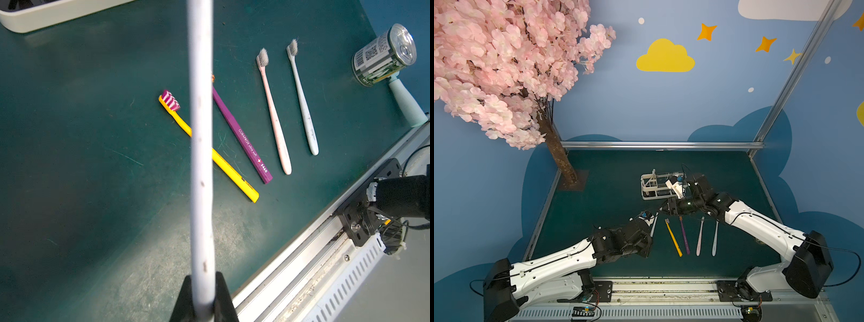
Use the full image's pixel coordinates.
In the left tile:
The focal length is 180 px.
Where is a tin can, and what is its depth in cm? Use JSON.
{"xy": [383, 54], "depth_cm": 32.3}
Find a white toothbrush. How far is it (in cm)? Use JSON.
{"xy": [200, 139], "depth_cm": 6.4}
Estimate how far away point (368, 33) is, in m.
0.40
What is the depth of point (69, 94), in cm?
19.4
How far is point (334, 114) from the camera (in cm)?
32.8
